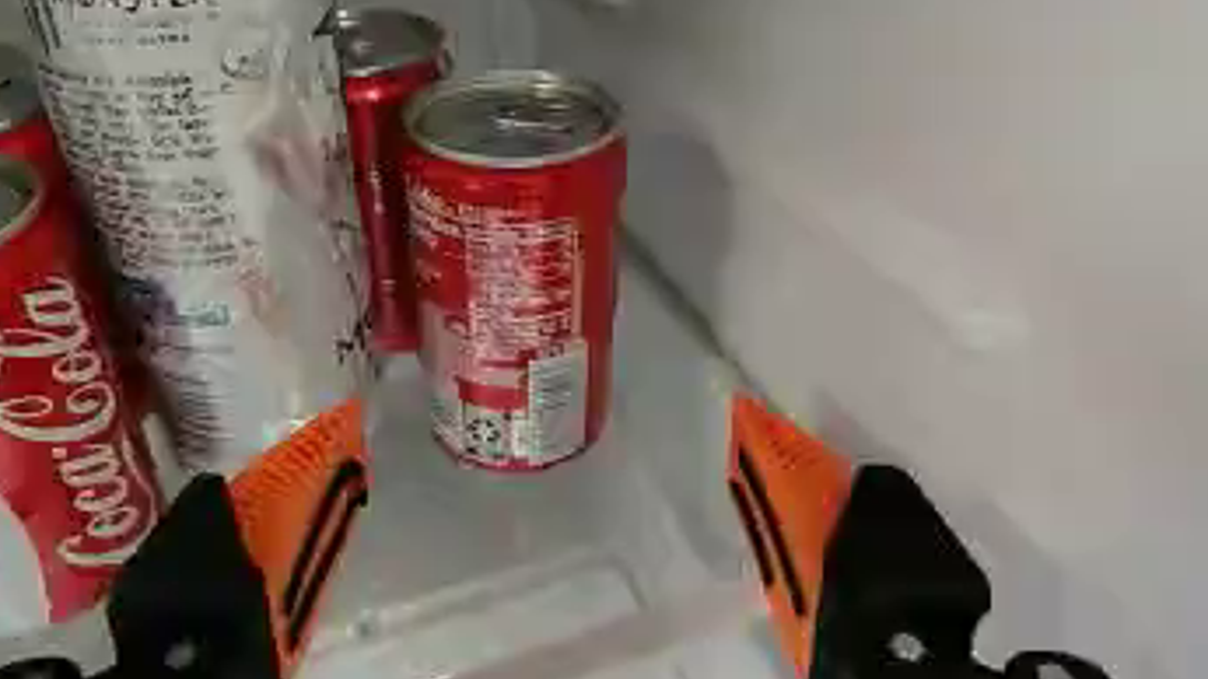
Suppose the small red can located at [516, 274] was accidentally set down in the tall silver can located at [190, 159]'s spot. To return it, should it go right or left in this view?
=> Right.
To push the tall silver can located at [190, 159] away from the small red can located at [516, 274], which side of the tall silver can located at [190, 159] does my hand go on, left or right, from the camera's view?
=> Right.
If the picture were mirrored top-to-bottom, would the tall silver can located at [190, 159] then sit nearer the top edge than the small red can located at [516, 274]?
=> No.
